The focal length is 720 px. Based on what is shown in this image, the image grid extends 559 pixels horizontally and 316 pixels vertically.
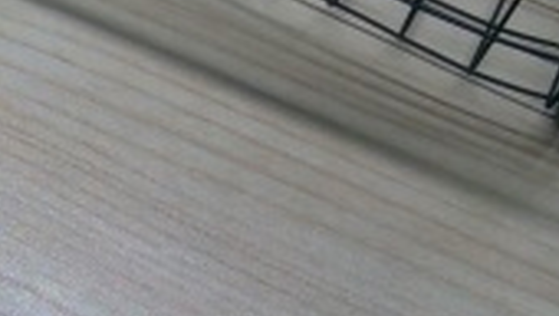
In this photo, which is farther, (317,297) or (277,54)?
(277,54)

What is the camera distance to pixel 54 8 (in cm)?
13.2

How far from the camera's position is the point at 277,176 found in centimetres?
11.8

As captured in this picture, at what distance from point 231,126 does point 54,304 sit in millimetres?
42

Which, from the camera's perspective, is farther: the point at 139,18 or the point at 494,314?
the point at 139,18

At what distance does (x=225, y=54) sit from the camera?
0.13 m

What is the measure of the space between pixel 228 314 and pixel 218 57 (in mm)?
49

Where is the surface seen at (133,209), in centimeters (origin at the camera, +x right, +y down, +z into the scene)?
(-2.3, 0.8, 11.1)

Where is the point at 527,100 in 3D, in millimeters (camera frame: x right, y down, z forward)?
(42, -9, 134)

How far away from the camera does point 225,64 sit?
0.13 m

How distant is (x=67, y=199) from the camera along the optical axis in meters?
0.11

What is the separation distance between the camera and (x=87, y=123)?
11.9cm

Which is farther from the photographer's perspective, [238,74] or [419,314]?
[238,74]

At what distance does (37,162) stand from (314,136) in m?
0.05

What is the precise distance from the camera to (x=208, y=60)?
13.0 centimetres

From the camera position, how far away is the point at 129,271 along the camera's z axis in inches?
4.15

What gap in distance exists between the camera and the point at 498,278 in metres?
0.11

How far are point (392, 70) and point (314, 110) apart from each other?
1.7cm

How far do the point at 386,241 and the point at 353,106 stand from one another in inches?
1.03

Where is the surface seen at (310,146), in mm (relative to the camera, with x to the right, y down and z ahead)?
(5, -2, 123)
